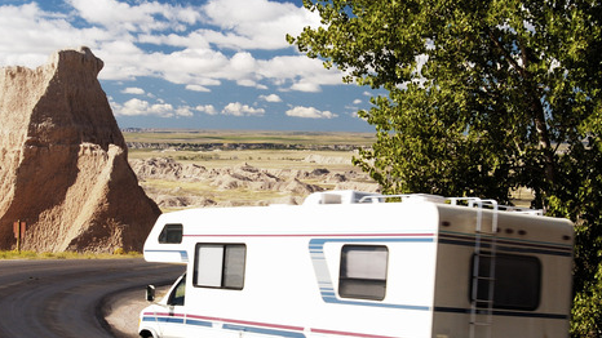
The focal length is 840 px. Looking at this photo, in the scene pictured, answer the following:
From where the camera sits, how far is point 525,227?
10706 mm

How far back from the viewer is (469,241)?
402 inches

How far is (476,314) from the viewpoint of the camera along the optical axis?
401 inches

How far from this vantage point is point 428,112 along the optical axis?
46.7 feet

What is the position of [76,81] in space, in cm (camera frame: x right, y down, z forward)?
(-1331, -518, 4927)

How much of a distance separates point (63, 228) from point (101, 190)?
3246mm

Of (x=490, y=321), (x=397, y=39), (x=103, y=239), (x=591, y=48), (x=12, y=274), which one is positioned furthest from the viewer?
(x=103, y=239)

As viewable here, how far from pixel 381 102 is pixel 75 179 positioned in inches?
1362

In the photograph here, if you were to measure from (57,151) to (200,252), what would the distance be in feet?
116

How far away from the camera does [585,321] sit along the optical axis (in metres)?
12.3

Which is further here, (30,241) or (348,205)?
(30,241)

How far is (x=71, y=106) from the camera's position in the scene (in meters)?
48.9

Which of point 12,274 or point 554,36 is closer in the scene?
point 554,36

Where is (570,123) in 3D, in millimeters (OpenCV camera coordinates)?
(4208, -709, 13359)

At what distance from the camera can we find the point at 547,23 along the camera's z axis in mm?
12972

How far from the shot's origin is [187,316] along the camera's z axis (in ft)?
44.2

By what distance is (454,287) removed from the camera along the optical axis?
32.9ft

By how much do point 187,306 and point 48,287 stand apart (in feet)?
50.6

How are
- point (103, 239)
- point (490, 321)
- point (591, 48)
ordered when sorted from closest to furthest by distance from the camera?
point (490, 321), point (591, 48), point (103, 239)

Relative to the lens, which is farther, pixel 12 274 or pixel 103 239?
pixel 103 239

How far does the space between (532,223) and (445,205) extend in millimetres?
1428

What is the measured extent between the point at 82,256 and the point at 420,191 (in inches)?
1188

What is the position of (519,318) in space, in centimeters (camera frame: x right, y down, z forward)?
(275, 188, 1060)
